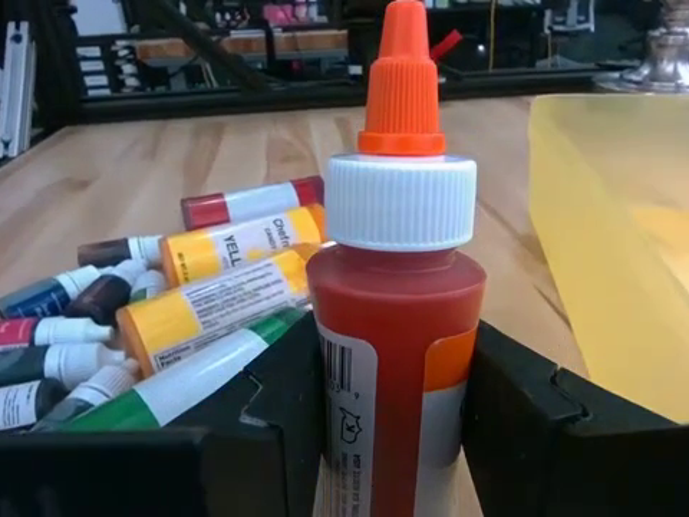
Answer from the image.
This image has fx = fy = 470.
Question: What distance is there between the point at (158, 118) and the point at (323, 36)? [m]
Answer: about 1.04m

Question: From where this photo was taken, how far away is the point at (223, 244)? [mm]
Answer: about 198mm

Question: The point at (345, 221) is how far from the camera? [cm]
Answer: about 8cm

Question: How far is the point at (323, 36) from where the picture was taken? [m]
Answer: about 1.43m

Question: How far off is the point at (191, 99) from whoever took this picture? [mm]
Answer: about 537mm

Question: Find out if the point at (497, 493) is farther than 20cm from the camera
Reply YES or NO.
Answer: NO

